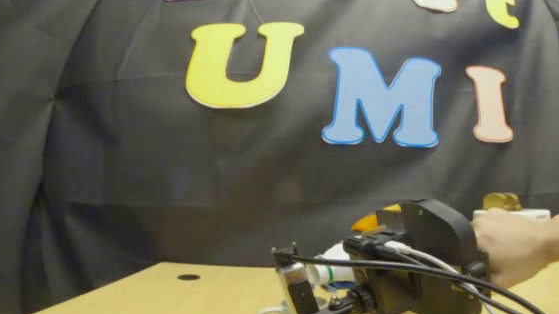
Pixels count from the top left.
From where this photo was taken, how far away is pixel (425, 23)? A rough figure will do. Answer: Depth: 0.97 meters.
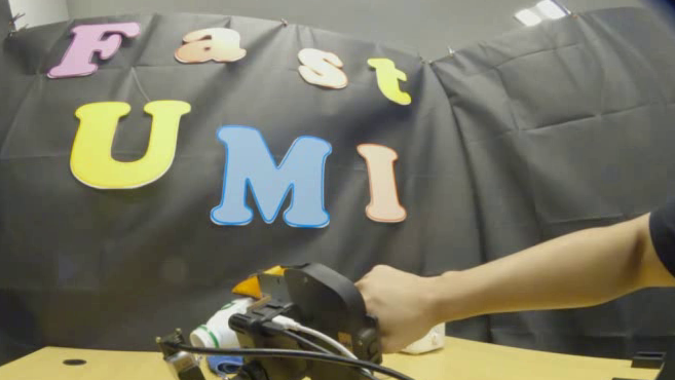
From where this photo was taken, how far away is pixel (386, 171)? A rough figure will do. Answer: Depth: 1.17 meters.
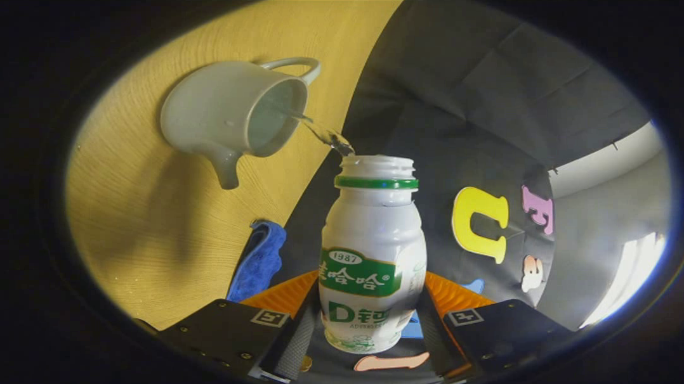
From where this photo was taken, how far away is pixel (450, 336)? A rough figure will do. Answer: Depth: 0.04 meters.
